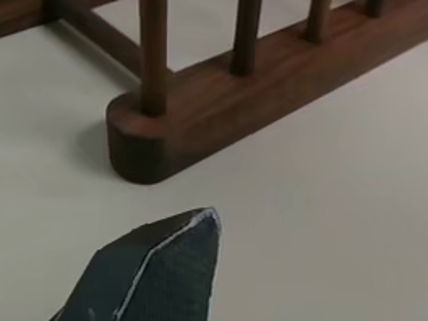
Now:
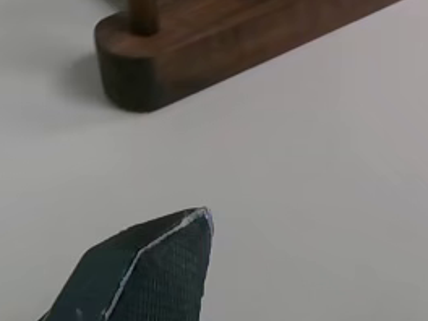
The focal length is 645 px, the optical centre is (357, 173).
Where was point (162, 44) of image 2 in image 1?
[171, 124]
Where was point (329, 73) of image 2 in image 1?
[313, 144]
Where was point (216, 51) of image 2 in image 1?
[214, 126]
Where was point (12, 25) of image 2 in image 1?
[12, 96]
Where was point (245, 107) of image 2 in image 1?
[240, 178]
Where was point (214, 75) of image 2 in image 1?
[211, 147]
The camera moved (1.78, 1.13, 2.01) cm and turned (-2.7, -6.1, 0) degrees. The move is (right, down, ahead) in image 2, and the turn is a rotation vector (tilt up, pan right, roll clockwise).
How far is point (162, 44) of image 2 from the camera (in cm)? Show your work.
In image 1: (171, 124)
Lens distortion: small
With the camera's turn undone = (171, 124) rotated by (2.7, 6.1, 0) degrees = (243, 95)
Shift in x = 243 - 162 = 81 px
Pixels from centre = 243 - 357 = -114 px
Depth = (focal length × move right - pixels from centre × move ahead) / shift = (645 × 1.78 - (-114) × 2.01) / 81 = (1148.1 - (-229.14)) / 81 = 1377.24 / 81 = 17.0 cm
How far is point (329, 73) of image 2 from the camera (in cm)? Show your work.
In image 1: (313, 144)
Lens distortion: small
With the camera's turn undone = (313, 144) rotated by (2.7, 6.1, 0) degrees = (382, 113)
Shift in x = 382 - 329 = 53 px
Pixels from centre = 382 - 357 = 25 px
Depth = (focal length × move right - pixels from centre × move ahead) / shift = (645 × 1.78 - 25 × 2.01) / 53 = (1148.1 - 50.25) / 53 = 1097.85 / 53 = 20.7 cm
